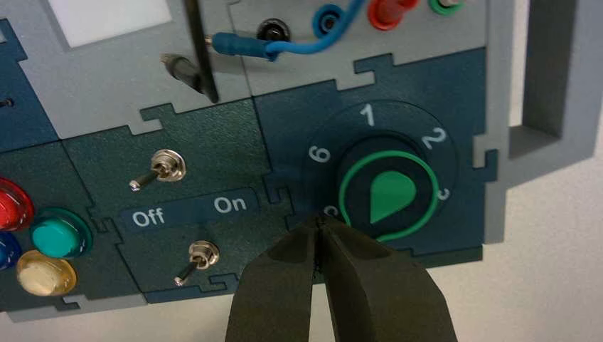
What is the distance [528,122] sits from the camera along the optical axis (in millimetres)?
151

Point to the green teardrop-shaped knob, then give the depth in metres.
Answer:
(390, 198), 0.126 metres

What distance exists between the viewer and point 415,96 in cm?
12.9

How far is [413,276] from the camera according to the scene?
3.03 inches

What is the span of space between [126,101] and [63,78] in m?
0.029

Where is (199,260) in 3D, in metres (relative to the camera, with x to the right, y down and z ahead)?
(-0.052, 0.047, 0.160)

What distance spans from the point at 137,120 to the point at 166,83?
24mm

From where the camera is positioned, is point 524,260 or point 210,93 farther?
point 524,260

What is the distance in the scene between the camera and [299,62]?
126 millimetres

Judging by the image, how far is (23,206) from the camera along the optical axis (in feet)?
0.518

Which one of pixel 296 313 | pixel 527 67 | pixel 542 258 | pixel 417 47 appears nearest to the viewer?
pixel 296 313

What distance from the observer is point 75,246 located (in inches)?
6.41

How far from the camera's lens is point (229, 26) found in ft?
0.401

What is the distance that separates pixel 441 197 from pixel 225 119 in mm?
109

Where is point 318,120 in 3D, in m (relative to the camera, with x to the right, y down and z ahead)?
(0.009, -0.023, 0.135)

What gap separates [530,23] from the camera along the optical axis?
13.6 centimetres

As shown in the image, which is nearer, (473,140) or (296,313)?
(296,313)
